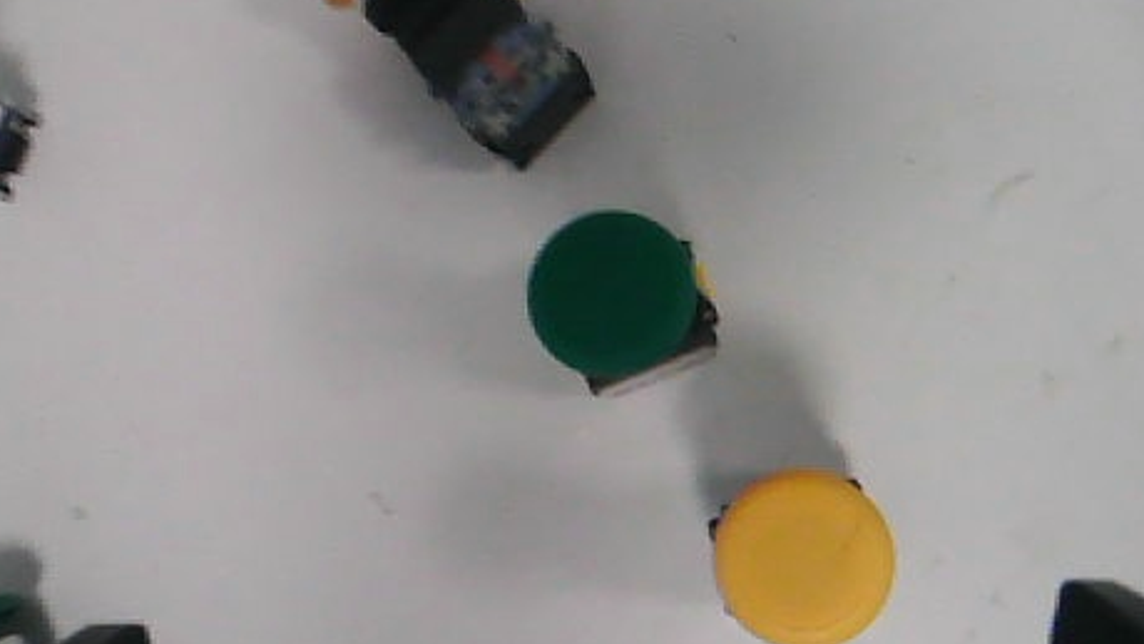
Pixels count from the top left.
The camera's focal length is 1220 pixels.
Going straight from the white counter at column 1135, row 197 to the green button at column 618, row 299 covers 15.7 centimetres.
The real width of the green button is roughly 4.0 centimetres.
